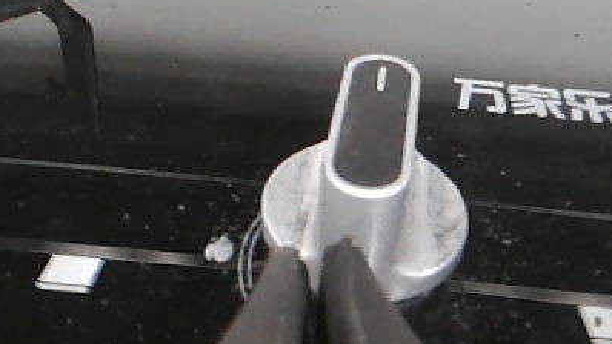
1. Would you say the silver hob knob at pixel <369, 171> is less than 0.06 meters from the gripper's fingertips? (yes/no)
yes
